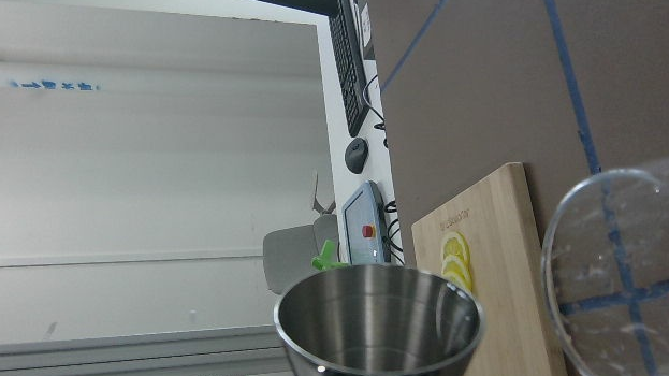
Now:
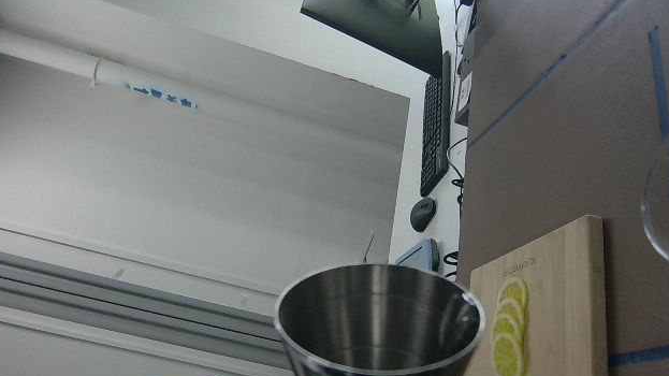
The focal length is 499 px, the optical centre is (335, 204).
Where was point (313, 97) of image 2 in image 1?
[217, 47]
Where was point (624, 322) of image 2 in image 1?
[563, 272]
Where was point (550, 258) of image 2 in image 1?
[481, 211]
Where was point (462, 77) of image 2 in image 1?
[360, 8]
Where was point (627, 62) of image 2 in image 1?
out of view
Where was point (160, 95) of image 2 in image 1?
[54, 85]
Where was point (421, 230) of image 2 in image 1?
[359, 172]
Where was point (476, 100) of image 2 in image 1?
[377, 37]
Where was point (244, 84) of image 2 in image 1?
[140, 51]
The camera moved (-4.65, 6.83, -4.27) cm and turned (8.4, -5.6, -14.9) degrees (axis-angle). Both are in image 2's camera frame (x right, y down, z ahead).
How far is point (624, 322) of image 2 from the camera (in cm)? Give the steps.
Match in image 1: (563, 272)
Lens distortion: small
With the camera's turn undone = (563, 272) rotated by (-8.4, 5.6, 14.9) degrees = (597, 423)
Shift in y = 423 - 322 = 101 px
Pixels from centre = 423 - 204 = 219 px
Depth = (focal length × move down - pixels from centre × move ahead) / shift = (499 × 6.83 - 219 × (-4.27)) / 101 = (3408.17 - (-935.13)) / 101 = 4343.3 / 101 = 43.0 cm
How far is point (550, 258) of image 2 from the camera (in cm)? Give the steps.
Match in image 1: (481, 211)
Lens distortion: small
With the camera's turn undone = (481, 211) rotated by (-8.4, 5.6, 14.9) degrees = (522, 332)
Shift in y = 332 - 258 = 74 px
Pixels from centre = 332 - 204 = 128 px
Depth = (focal length × move down - pixels from centre × move ahead) / shift = (499 × 6.83 - 128 × (-4.27)) / 74 = (3408.17 - (-546.56)) / 74 = 3954.73 / 74 = 53.4 cm
